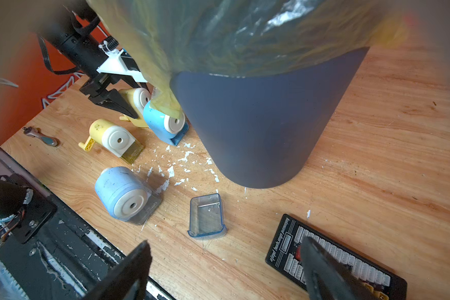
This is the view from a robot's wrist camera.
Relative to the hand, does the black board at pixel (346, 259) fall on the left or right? Right.
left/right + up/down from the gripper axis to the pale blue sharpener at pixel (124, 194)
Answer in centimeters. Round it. Left: 14 centimeters / down: 7 centimeters.
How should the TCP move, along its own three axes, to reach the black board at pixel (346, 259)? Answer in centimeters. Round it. Right: 15 centimeters / down: 12 centimeters / forward: 7 centimeters.
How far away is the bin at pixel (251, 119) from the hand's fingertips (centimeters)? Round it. 9 centimeters.
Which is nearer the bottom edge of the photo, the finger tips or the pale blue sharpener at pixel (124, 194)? The finger tips.
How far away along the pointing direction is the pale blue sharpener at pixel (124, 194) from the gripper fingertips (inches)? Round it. 5 inches.
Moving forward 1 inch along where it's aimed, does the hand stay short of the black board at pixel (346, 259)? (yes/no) Yes.
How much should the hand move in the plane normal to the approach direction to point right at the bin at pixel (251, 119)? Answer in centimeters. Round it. Right: 2 centimeters / up: 4 centimeters.
